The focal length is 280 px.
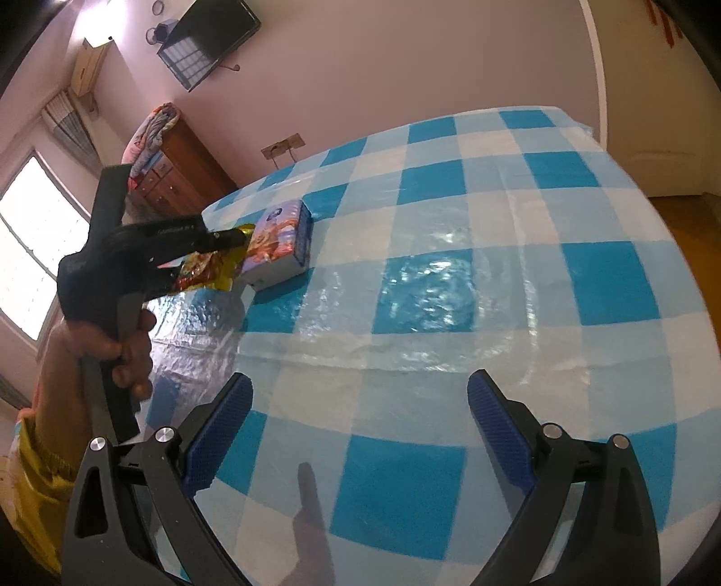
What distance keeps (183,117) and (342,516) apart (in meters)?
2.288

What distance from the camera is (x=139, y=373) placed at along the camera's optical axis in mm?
153

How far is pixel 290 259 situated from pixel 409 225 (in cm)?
8.9

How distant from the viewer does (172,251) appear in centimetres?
17.3

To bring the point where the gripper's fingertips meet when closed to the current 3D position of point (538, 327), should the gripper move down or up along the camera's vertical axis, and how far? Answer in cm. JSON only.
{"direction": "up", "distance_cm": 2.3}

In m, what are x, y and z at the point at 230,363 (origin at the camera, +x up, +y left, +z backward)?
(-0.049, 0.100, -0.189)

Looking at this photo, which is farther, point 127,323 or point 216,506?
point 127,323

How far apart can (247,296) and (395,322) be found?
13.8cm

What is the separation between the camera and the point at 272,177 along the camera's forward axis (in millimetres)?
372

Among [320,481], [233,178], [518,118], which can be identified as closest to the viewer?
[320,481]

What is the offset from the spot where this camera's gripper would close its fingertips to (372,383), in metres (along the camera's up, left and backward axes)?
(-0.007, -0.004, -0.009)

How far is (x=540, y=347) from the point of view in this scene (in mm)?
111

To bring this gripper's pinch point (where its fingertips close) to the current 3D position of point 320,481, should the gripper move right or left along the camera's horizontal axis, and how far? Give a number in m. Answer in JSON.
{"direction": "left", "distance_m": 0.022}

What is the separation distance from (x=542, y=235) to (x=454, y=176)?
9.5 centimetres

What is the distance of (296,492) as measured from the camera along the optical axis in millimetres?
117

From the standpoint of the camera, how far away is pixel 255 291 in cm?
22.2

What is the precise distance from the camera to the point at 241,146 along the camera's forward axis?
155.7 cm

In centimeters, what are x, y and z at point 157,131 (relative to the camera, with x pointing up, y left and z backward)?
(110.8, 136.9, -120.9)

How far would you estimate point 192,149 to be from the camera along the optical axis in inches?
59.94

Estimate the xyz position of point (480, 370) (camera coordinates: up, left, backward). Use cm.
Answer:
(-3.0, -4.9, -10.7)

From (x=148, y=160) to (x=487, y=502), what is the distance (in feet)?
7.628

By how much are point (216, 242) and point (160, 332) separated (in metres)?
0.162

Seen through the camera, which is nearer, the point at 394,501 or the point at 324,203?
the point at 394,501

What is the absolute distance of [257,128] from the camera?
1.402m

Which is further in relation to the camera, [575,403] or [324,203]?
[324,203]

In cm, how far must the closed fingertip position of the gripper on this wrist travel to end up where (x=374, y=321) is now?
3.8

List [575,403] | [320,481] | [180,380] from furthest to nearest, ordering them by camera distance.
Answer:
[180,380], [320,481], [575,403]
